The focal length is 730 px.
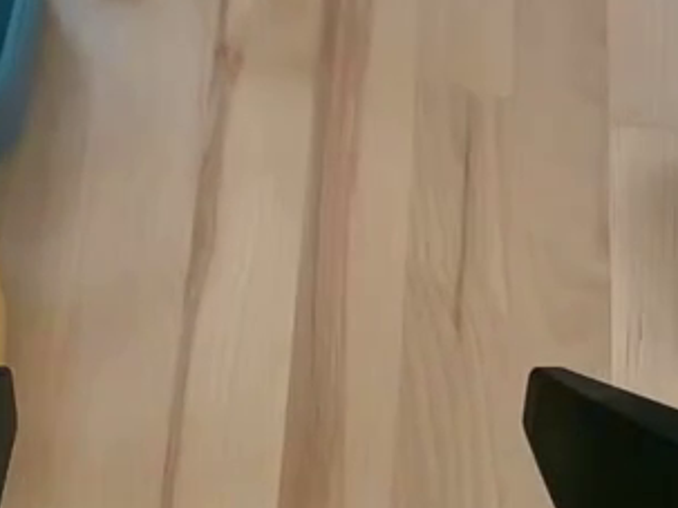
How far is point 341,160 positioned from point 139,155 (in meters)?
0.09

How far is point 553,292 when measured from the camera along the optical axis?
33.8 cm

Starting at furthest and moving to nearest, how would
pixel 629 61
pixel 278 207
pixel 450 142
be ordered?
1. pixel 629 61
2. pixel 450 142
3. pixel 278 207

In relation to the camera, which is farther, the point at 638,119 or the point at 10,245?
the point at 638,119

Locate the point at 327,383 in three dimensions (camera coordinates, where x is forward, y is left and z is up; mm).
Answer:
(305, 6, -54)

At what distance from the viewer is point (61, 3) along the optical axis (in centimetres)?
32.0

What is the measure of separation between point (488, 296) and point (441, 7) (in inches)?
5.54

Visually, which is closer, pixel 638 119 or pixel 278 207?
pixel 278 207

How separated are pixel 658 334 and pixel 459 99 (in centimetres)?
13.7

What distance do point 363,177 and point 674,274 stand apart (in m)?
0.15

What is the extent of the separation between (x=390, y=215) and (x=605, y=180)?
104mm

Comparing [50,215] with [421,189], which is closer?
[50,215]

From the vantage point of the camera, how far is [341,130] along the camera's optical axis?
0.33 m

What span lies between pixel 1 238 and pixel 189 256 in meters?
0.08

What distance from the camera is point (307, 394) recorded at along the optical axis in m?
0.30

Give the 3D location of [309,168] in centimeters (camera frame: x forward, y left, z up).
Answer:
(32.7, 1.4, 3.8)

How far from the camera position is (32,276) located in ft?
0.94

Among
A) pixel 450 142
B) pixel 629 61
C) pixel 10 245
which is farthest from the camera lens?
pixel 629 61

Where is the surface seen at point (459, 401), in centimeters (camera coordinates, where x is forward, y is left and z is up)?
(31.6, -4.9, -6.3)

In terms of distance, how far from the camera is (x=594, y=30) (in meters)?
0.38

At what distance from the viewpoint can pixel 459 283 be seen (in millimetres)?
329

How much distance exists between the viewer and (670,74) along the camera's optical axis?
38.0cm

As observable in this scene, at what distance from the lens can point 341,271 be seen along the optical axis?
318 millimetres
